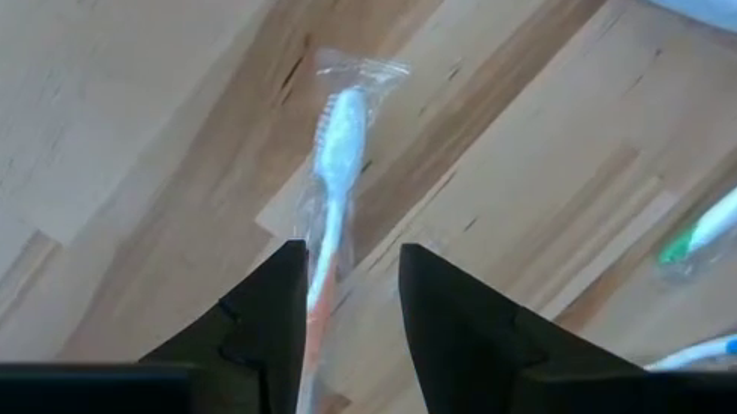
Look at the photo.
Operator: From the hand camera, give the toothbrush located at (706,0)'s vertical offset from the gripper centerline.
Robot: Up: 5.9 centimeters
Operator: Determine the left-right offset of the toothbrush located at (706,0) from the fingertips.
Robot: Right: 12.6 centimeters
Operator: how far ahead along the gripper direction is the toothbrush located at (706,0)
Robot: 8.2 centimeters
